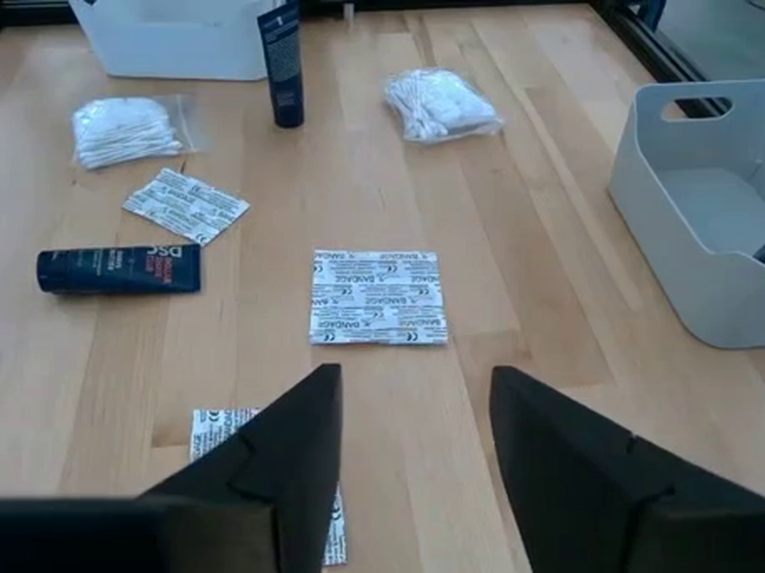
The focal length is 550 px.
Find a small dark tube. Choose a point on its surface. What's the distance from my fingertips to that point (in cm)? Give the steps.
Where the fingertips would meet: at (422, 392), depth ≈ 10.9 cm
Small dark tube: at (131, 268), depth ≈ 37.0 cm
Ahead = object depth − fingertip depth = 37.0 − 10.9 = 26.1 cm
Right of the fingertips ≈ -17.4 cm
Down from the fingertips ≈ -4.0 cm
Total distance = √(ahead² + right² + down²) = √(26.1² + (-17.4)² + (-4.0)²) = 31.6 cm
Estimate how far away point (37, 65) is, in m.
0.573
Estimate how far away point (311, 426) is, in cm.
7.7
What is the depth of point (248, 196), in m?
0.442
